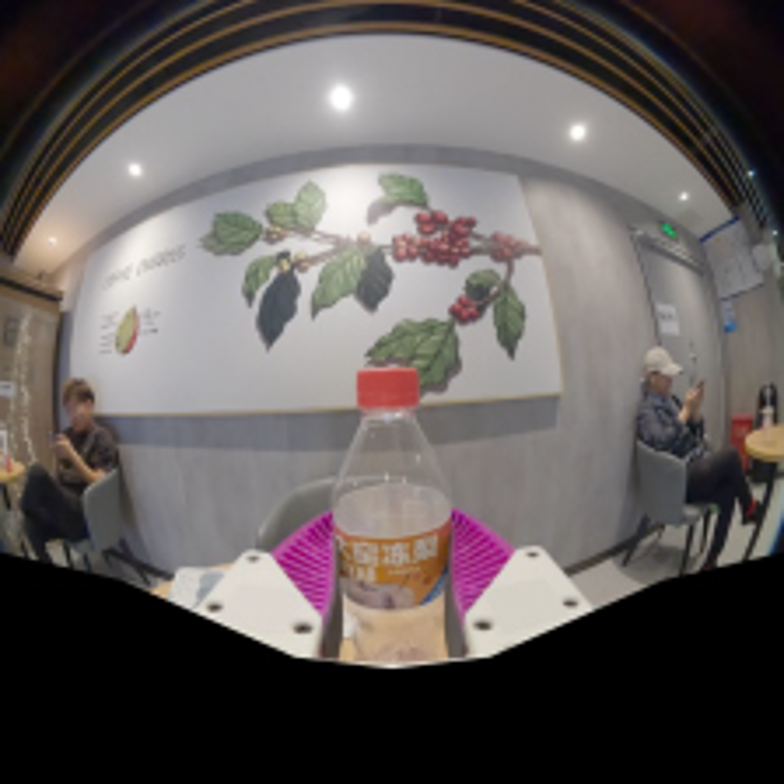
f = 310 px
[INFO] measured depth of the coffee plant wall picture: 49 in.
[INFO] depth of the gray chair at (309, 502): 39 in.
